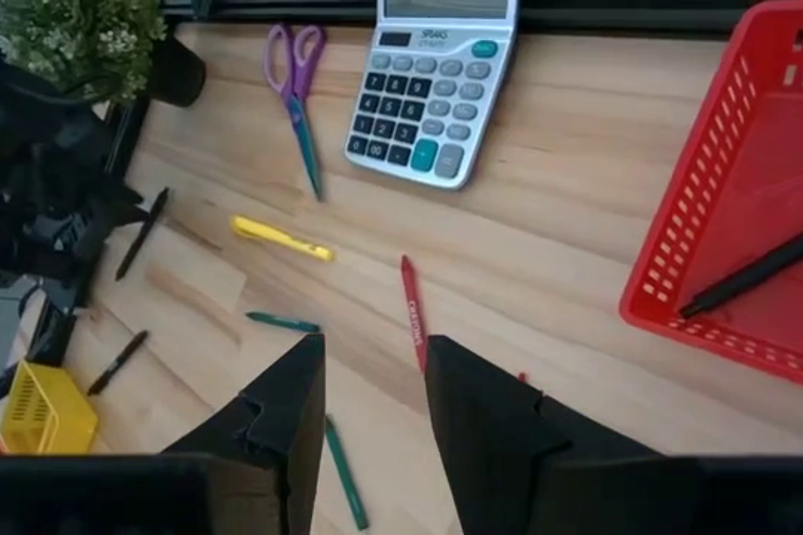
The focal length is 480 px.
- 21 inches forward along the gripper axis — would that still leave it short of the yellow pen?
Options: Yes | No
- No
- My fingers vs the yellow pen: how far apart, left to right?
Options: 4 inches to the right | 4 inches to the left
- 4 inches to the left
